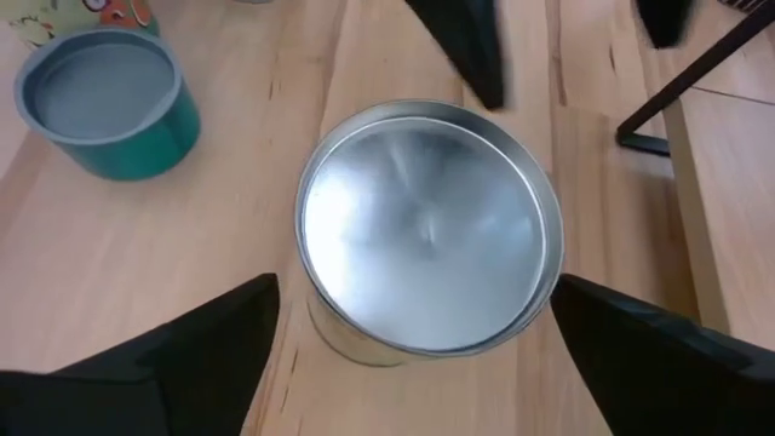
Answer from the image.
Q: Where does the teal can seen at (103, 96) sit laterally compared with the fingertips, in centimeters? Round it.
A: left by 14
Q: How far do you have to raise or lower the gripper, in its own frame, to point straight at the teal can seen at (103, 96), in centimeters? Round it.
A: up by 5
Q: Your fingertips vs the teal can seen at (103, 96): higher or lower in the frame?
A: lower
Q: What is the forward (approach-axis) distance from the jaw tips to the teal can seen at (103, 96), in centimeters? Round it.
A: 9
